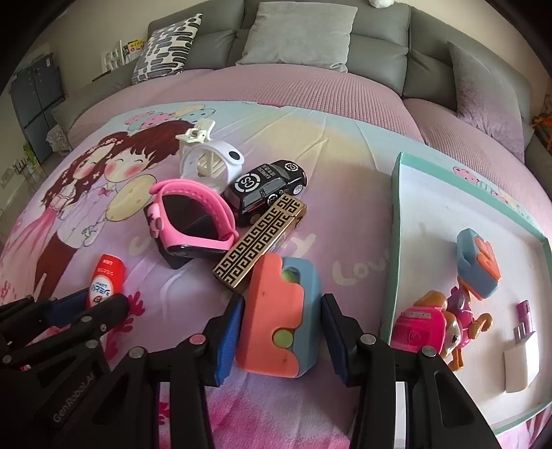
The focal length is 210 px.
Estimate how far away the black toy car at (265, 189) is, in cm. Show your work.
True size ≈ 3.0 cm
Opposite edges: (252, 169), (273, 201)
Size in pixels = √((273 − 252)² + (201 − 169)²) = 38 px
Depth = focal length × true size / size in pixels = 210 × 3.0 / 38 = 16.6 cm
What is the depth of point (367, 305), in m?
0.123
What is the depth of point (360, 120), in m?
0.303
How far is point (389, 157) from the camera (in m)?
0.210
